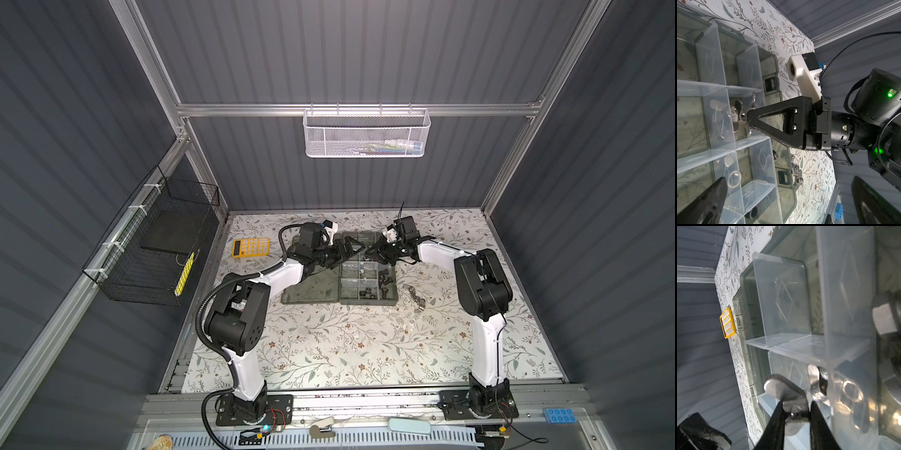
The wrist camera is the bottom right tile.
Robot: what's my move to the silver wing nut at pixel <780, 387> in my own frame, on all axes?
left by 0.011 m, up by 0.017 m, forward by 0.002 m

